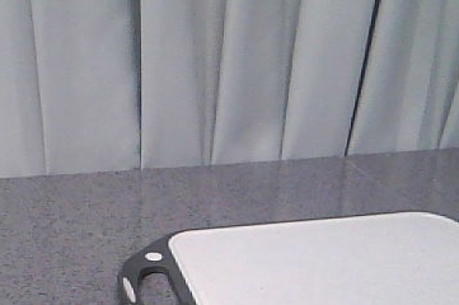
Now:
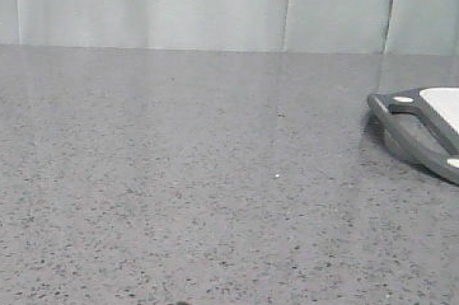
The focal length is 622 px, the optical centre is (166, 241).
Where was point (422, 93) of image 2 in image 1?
[171, 242]
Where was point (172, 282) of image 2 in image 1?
out of view
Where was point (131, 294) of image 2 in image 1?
out of view
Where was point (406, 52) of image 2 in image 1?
[161, 165]
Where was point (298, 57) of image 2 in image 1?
[60, 183]
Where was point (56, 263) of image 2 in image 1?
out of view
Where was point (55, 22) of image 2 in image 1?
out of view
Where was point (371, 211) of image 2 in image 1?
out of view
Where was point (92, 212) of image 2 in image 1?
out of view
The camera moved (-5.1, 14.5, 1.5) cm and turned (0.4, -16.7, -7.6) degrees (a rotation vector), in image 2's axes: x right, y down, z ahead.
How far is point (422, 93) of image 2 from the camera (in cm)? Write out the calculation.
In image 1: (171, 242)
Lens distortion: small
Without the rotation = (171, 242) rotated by (-0.4, 16.7, 7.6) degrees = (357, 260)
Disparity in y = 260 - 93 = 167 px
Pixels from centre = 260 - 241 = 19 px
Depth = (focal length * move down - pixels from centre * move ahead) / disparity = (622 * 14.5 - 19 * 1.5) / 167 = (9019 - 28.5) / 167 = 8990.5 / 167 = 53.8 cm
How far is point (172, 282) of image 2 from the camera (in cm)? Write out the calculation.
In image 1: out of view, so can't triangulate
Estimated depth ~ 28.0 cm
